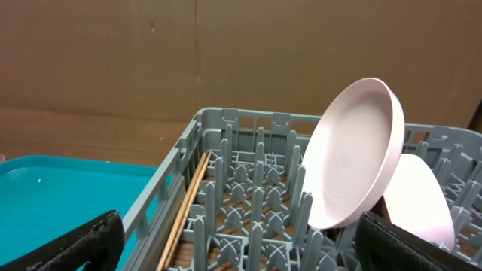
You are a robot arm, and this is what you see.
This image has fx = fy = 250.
Q1. What's the approach distance from the fingertips to the white bowl at (x=354, y=150)? (Unit: cm) Leave out the unit.
A1. 18.3

Q2. Sideways move to line up with the white bowl at (x=354, y=150), please. (Unit: cm) Leave out the unit. Use signs: + is left.
A2. -13.5

Q3. Under 70 cm from my fingertips to the dish rack at (x=233, y=131)? Answer yes or no.
A3. yes

